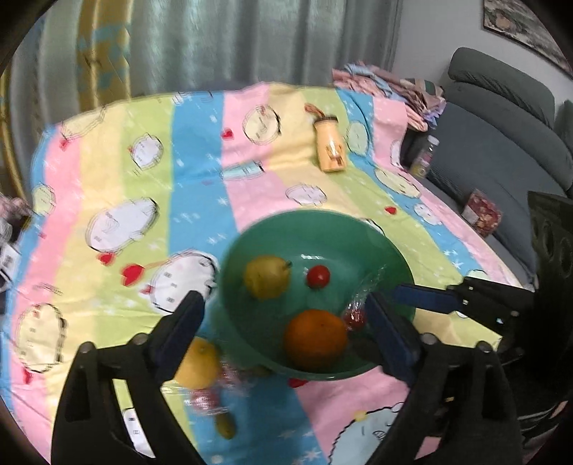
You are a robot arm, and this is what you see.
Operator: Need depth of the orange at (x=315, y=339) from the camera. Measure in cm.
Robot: 18.4 cm
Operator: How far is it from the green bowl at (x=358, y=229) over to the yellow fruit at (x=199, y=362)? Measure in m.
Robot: 0.238 m
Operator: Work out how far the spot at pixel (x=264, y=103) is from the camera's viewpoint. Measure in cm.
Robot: 44.4 cm
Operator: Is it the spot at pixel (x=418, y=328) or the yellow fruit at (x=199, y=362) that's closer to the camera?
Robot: the yellow fruit at (x=199, y=362)
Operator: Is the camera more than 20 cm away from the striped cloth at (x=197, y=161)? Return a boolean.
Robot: true
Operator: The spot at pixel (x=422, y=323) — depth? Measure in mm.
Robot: 244 mm
